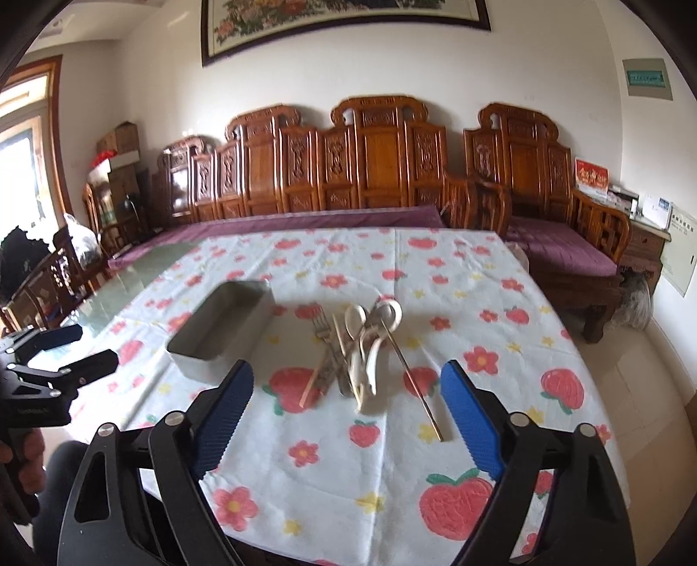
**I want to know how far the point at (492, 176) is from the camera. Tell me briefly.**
That's 1.19 metres.

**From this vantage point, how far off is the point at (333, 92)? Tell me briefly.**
It's roughly 1.20 metres from the lens.

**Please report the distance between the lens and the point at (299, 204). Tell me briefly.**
I'd say 1.46 metres.

